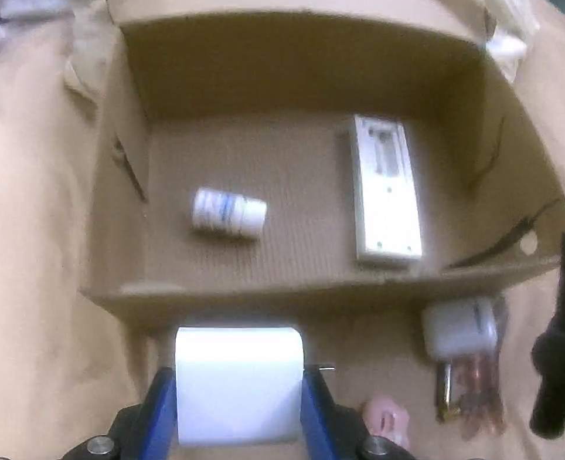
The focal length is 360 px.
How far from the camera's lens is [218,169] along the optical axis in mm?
272

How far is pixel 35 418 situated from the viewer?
0.174m

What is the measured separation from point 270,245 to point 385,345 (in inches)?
4.13

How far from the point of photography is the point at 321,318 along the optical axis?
23.0 cm

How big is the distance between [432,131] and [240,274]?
231mm

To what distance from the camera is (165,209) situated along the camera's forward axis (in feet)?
0.830

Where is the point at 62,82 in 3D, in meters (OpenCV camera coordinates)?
(-0.220, -0.164, 0.305)

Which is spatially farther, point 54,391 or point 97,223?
point 54,391

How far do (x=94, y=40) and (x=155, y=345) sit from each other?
28.3 centimetres

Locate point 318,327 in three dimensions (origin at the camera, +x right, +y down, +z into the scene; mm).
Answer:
(24, 63, 229)

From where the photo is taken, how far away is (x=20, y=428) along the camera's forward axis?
0.168 m

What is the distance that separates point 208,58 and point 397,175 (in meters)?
0.163

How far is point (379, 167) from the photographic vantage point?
0.878ft

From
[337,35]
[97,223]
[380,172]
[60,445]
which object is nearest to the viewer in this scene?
[97,223]

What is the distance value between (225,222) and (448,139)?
0.760ft

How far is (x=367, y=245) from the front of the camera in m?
0.239

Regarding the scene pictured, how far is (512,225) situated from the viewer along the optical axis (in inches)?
9.66

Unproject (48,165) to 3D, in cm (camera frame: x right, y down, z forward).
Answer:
(-19.5, -6.2, 25.9)

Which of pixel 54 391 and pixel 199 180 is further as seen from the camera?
pixel 199 180

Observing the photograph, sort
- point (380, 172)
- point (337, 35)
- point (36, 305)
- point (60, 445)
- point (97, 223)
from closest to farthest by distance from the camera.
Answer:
1. point (97, 223)
2. point (60, 445)
3. point (36, 305)
4. point (337, 35)
5. point (380, 172)

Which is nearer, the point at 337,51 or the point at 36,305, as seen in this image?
the point at 36,305

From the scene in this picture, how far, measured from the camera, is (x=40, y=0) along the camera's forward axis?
34.9cm

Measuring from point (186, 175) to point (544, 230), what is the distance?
0.269 m
